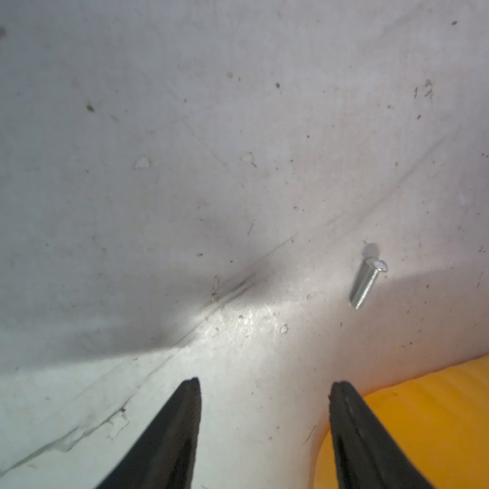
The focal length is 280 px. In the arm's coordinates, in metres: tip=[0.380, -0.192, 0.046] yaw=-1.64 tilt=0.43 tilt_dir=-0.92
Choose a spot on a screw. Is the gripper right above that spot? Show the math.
Screw: pixel (366, 282)
Spot straight below the gripper: (249, 354)
Gap right in the image ~ 0.053 m
Gap up in the image ~ 0.027 m
Image right, in the arm's axes = (cos(yaw), sin(yaw)) = (cos(-1.64), sin(-1.64)) = (-0.069, -0.998)
Image up, in the arm's axes = (-sin(yaw), cos(yaw)) = (0.998, -0.069)
Move = gap right * image right + gap up * image up = 0.053 * (-0.069, -0.998) + 0.027 * (0.998, -0.069) = (0.023, -0.055) m
Goal = tip + move = (0.380, -0.192) + (0.023, -0.055) = (0.403, -0.247) m
Distance to move = sqrt(0.023**2 + (-0.055)**2) = 0.060 m
Lined up (within 0.02 m)? 0.060 >= 0.02, so no
